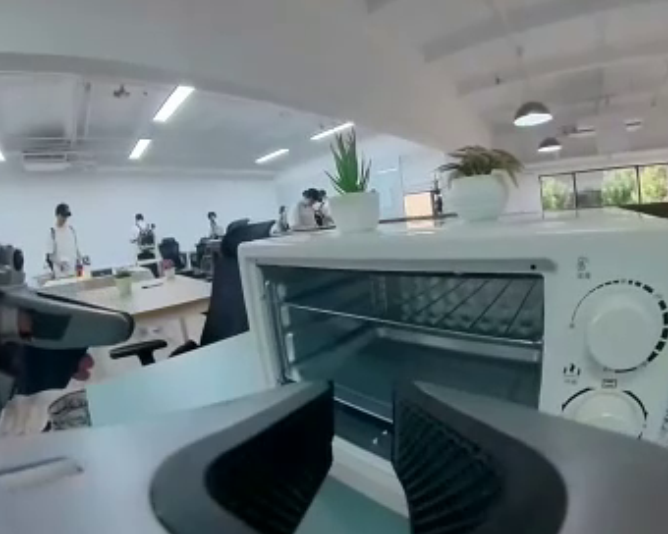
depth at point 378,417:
0.317 m
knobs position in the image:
615,328
